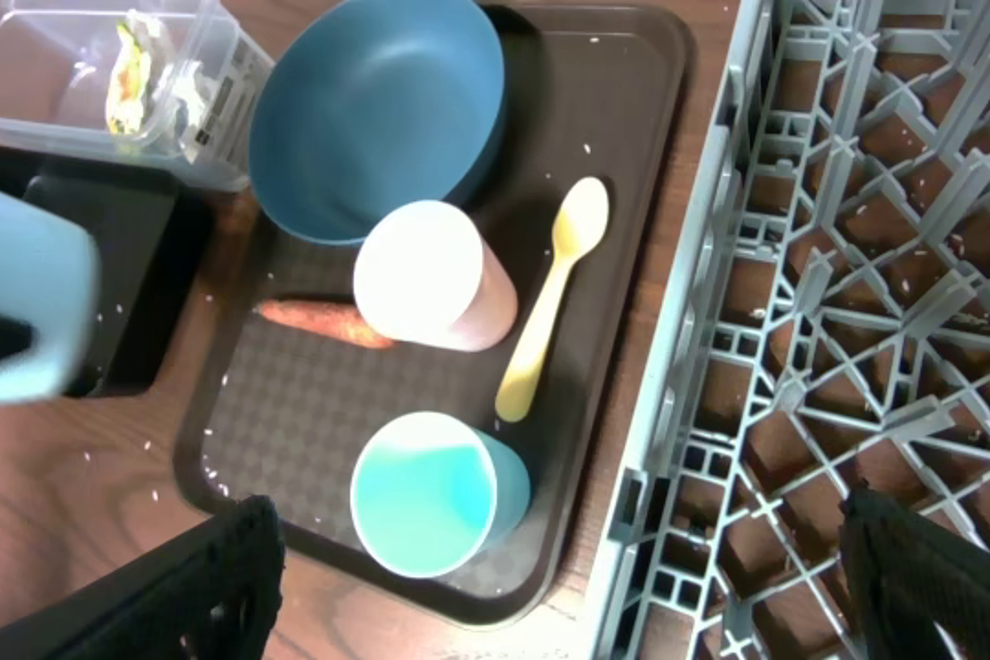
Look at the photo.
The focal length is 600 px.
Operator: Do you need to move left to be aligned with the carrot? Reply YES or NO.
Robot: YES
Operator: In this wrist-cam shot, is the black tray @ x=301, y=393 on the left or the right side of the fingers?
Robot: left
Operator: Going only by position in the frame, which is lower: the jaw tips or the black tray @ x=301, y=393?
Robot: the jaw tips
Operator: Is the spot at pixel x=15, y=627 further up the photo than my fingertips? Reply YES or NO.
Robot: NO
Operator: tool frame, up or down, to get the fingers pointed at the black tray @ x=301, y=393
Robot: down
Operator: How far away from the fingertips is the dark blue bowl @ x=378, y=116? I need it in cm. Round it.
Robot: 43 cm
